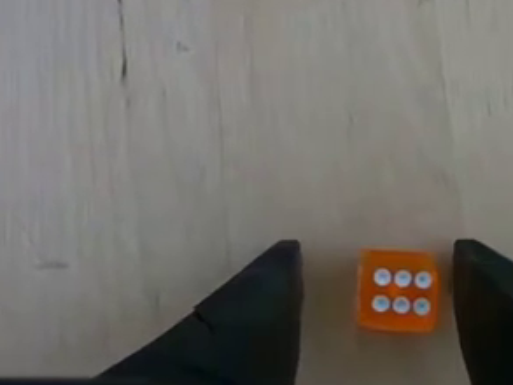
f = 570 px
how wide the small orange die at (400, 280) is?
about 1.5 centimetres
